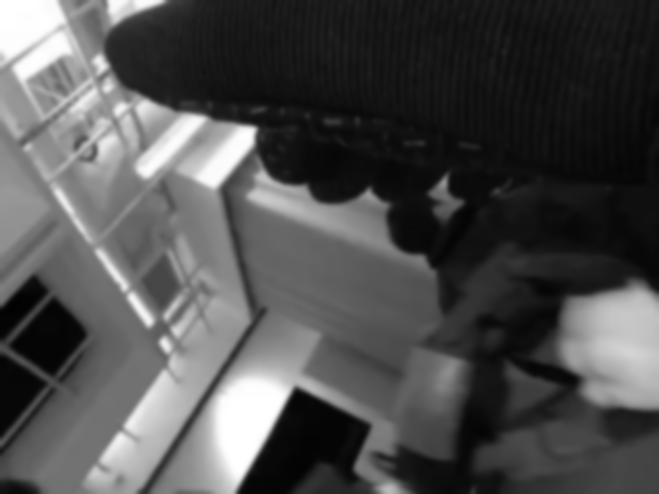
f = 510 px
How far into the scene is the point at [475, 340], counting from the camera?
0.195 m
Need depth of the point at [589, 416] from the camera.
0.191 m
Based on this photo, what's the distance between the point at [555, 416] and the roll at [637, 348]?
0.041 m
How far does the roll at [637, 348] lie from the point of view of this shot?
0.179 m
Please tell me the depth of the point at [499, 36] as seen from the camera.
0.062 m
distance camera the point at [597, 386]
0.188 m
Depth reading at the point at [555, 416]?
0.197 m
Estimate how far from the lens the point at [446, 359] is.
0.193 m
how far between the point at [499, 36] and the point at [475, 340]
0.151 m
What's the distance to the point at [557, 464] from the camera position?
0.191 m
